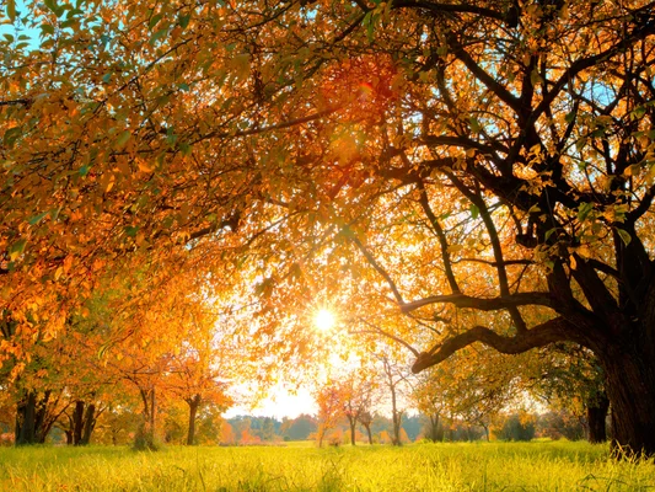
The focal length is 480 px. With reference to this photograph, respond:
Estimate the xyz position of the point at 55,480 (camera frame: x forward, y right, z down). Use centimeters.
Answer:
(661, -369, 318)

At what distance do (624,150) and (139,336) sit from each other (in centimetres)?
863

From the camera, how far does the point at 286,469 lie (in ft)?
22.3

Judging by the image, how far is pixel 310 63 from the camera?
15.9 feet

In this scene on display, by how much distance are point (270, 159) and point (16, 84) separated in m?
2.70

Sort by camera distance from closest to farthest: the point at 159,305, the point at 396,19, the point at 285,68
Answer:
the point at 285,68 → the point at 396,19 → the point at 159,305

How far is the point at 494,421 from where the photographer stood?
78.7 feet

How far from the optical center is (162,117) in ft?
16.6

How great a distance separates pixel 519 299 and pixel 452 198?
2622 mm

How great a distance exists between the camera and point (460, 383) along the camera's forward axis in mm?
20999

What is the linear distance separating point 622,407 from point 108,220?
8.68 meters

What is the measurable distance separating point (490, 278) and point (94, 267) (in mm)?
12461

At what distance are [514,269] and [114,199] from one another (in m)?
10.9

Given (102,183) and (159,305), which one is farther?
(159,305)

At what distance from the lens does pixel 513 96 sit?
26.0 ft

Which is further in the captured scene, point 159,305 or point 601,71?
point 159,305

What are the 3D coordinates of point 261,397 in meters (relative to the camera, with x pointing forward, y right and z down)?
(11.23, -1.54, 3.53)

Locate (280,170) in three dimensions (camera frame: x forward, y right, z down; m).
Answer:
(4.96, -0.48, -0.78)

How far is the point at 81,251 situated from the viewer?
19.2 feet

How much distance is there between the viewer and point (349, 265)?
3.44 m

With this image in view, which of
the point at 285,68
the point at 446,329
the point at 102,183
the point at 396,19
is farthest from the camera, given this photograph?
the point at 446,329

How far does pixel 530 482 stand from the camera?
5.10 metres

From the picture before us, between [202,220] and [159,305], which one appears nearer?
[202,220]
